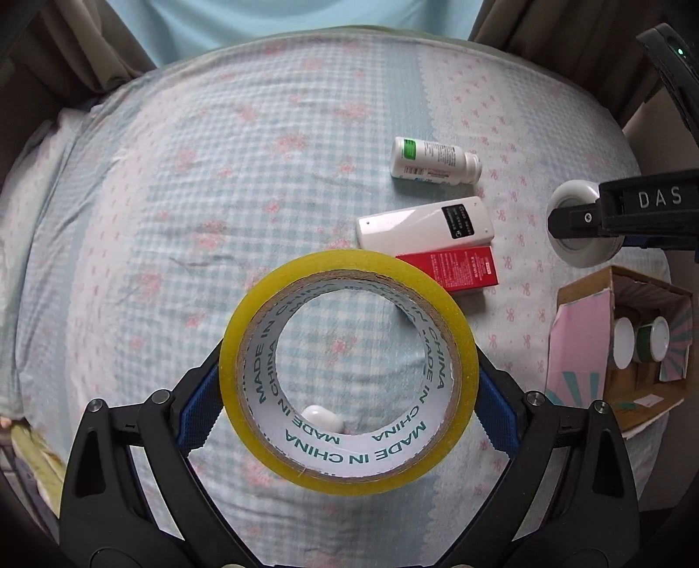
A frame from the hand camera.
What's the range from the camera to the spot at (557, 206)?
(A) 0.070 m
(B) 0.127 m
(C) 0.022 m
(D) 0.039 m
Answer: (B) 0.127 m
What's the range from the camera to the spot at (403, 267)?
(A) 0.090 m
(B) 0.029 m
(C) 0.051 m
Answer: (A) 0.090 m
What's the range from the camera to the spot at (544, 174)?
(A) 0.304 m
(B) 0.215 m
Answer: (A) 0.304 m
